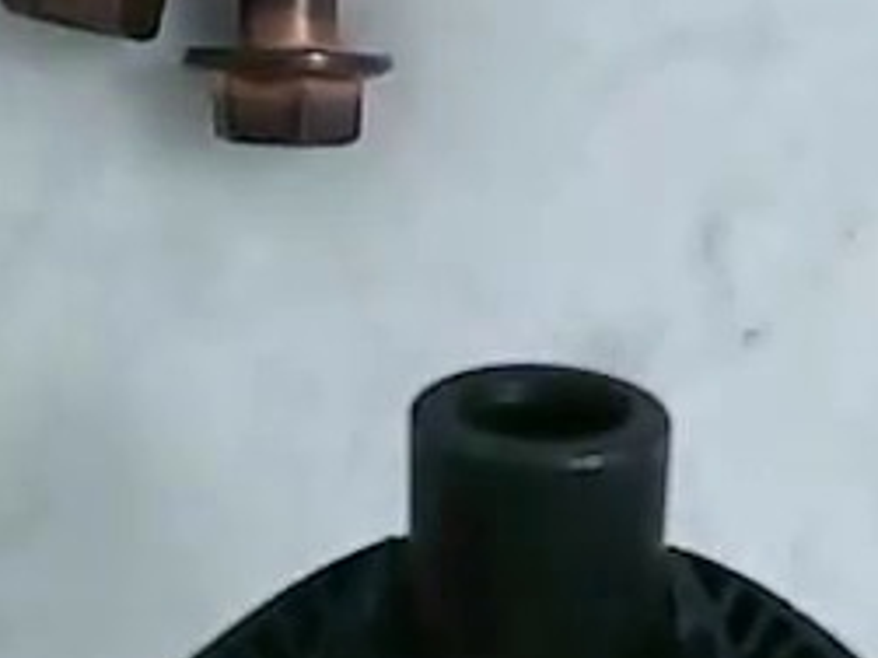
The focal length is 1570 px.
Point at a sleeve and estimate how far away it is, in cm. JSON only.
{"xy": [533, 477], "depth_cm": 11.1}
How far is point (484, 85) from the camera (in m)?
0.170
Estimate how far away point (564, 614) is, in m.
0.115
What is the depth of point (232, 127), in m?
0.155
